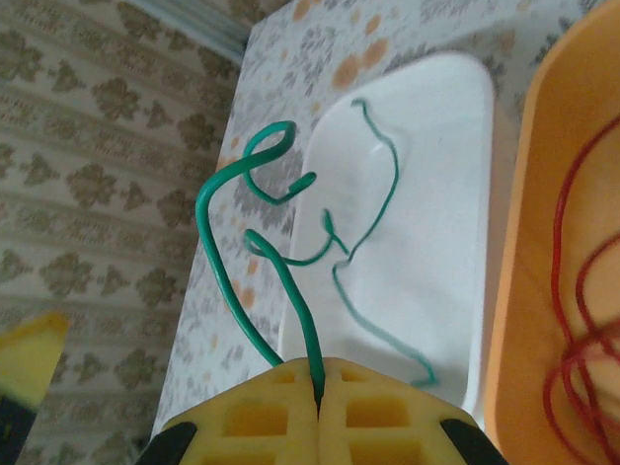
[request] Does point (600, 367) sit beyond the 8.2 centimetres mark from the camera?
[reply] yes
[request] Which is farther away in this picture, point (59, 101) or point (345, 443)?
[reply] point (59, 101)
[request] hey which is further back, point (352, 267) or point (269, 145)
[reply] point (269, 145)
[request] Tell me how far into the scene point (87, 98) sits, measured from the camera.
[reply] 57.6 centimetres
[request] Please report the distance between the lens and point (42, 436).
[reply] 57.0 centimetres
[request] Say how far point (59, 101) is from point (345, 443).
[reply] 65.8 centimetres
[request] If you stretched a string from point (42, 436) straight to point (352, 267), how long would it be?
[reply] 56.3 centimetres
